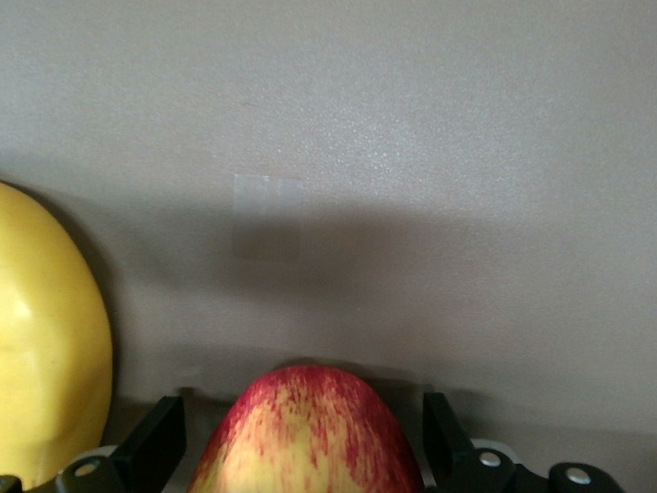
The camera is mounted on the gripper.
Q: Which of the apple at (308, 444) and the spot at (622, 334) is at the front, depth-wise?
A: the apple at (308, 444)
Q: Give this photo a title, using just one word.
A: Apple
Q: Are the camera and the point at (36, 341) less than 16 centimeters apart? True or false?
A: true
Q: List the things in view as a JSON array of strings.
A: ["red and yellow apple", "smooth yellow object", "black gripper fingers", "clear patch that looks like tape", "grey surface"]
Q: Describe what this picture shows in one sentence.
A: A red and yellow apple sits between the black fingers of a gripper on a plain grey surface, with a smooth, rounded yellow object partly in view on the left.
Q: What's the distance from my viewpoint to the spot at (485, 17)?
A: 13 centimeters
Q: How far does the spot at (381, 59) lie from the point of view of this shot?
A: 13 centimeters
